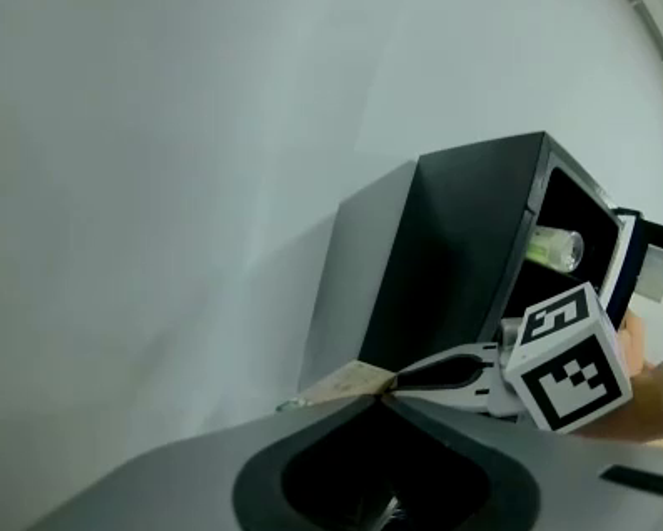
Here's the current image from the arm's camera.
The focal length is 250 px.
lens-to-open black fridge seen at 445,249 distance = 41.7 centimeters
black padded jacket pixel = Not visible
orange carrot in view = No
